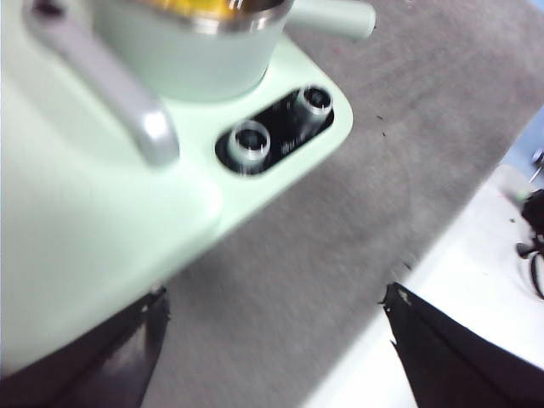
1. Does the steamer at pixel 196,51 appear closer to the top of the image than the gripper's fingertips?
Yes.
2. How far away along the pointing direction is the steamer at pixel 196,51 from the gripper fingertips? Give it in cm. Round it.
Along the tool axis, the steamer at pixel 196,51 sits beyond the tool tip by 19 cm.
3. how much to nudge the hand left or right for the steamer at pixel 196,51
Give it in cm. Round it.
The lateral move that lines the hand up with the steamer at pixel 196,51 is 6 cm left.
